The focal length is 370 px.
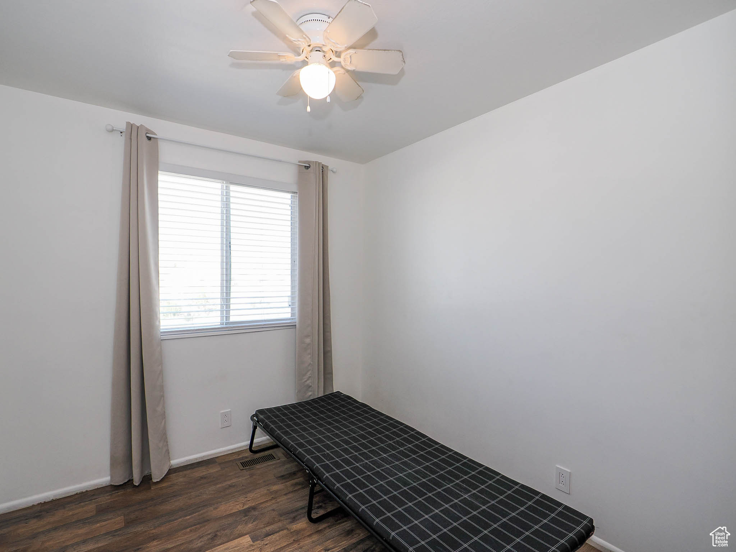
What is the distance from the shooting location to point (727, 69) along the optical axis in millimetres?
1577

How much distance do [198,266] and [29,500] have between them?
1.74 meters

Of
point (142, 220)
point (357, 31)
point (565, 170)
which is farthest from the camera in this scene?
point (142, 220)

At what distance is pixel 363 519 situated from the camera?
66.4 inches

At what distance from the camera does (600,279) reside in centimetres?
196

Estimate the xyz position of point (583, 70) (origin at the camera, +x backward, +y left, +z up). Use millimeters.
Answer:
(-2018, -1189, 1134)

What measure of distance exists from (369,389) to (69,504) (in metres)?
2.33

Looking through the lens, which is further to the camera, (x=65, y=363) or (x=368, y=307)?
(x=368, y=307)

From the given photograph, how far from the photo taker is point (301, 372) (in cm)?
322

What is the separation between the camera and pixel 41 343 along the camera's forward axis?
2.30 m

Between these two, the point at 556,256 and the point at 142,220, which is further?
the point at 142,220

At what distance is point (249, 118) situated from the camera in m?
2.68

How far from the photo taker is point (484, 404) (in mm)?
2527

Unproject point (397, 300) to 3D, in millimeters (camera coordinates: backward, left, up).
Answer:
(-3318, -266, -220)

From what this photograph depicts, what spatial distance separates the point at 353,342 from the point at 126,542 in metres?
2.22

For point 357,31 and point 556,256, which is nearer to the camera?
point 357,31

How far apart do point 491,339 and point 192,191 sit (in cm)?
248

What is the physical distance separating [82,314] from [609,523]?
3.35 m

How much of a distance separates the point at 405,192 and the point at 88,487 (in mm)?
3153

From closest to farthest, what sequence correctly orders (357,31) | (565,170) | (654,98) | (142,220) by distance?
(357,31), (654,98), (565,170), (142,220)

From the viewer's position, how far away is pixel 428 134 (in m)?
2.95

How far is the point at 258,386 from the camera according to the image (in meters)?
3.12

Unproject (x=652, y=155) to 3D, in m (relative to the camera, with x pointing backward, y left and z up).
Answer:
(-1.78, -1.39, 0.59)
